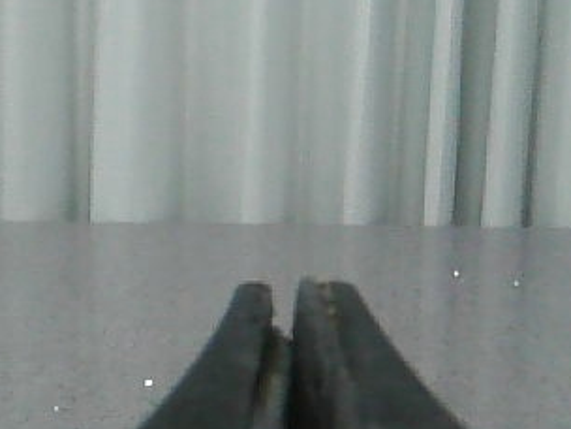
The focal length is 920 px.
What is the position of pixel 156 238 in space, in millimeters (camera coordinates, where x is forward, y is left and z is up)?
(1147, 159, -28)

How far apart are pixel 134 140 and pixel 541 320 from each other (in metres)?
0.559

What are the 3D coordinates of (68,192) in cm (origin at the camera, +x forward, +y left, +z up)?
(120.9, 28.3, 2.9)

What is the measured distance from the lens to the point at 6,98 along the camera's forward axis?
3.810 feet

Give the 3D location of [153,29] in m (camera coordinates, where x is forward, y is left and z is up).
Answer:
(1.145, 0.166, 0.232)

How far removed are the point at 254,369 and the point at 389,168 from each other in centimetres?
113.4

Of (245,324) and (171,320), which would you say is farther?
(171,320)

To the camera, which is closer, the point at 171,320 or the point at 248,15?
the point at 171,320

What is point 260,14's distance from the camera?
113.8cm

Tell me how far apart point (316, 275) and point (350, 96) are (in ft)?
0.921

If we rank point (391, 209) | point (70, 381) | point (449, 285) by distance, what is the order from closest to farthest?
point (70, 381) < point (449, 285) < point (391, 209)

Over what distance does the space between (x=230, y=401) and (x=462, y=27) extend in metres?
1.144

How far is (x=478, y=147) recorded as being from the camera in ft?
4.033

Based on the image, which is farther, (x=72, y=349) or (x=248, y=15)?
(x=248, y=15)

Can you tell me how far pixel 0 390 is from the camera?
72.5 centimetres

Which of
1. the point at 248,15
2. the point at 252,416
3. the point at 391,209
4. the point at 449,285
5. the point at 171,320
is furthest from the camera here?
the point at 391,209

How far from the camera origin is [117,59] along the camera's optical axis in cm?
114.9

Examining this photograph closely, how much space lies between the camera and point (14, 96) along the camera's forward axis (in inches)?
45.76

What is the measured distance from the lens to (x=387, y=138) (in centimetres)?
120.6

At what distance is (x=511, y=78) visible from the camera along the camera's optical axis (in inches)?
46.85

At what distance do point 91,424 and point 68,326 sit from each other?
0.197 m

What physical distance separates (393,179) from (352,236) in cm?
11.0

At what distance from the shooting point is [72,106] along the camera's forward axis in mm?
1181
